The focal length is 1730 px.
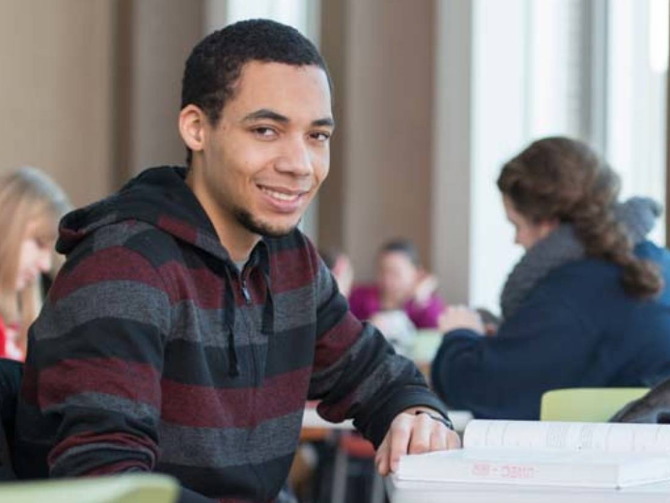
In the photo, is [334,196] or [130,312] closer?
[130,312]

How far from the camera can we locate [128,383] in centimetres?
173

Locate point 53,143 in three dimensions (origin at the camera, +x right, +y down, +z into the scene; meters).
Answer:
(-1.81, -0.70, 11.17)

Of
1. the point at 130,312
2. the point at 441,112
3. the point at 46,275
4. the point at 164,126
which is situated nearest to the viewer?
the point at 130,312

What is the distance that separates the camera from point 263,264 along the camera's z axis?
2.02 m

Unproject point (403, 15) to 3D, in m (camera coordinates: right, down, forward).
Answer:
(0.35, -1.18, 8.66)

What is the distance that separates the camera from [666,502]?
1.59 meters

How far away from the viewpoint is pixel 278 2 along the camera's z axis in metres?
10.9

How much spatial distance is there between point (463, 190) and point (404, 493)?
661 centimetres

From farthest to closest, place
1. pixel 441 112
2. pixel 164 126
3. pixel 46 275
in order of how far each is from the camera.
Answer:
pixel 164 126, pixel 441 112, pixel 46 275

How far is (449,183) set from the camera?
8.21 metres

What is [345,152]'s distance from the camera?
8787mm

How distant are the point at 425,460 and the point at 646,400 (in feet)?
2.56

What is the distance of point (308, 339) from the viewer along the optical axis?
2064 millimetres

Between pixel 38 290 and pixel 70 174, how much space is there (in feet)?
23.9

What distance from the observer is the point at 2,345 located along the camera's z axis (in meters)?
3.55

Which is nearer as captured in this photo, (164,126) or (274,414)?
(274,414)

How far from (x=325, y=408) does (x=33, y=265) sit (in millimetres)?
1599

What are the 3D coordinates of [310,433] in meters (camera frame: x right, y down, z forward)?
(-0.09, 0.64, 6.11)

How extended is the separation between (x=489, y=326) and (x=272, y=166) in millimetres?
1854

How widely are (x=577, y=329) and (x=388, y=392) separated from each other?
1241mm

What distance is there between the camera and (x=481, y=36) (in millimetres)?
8228
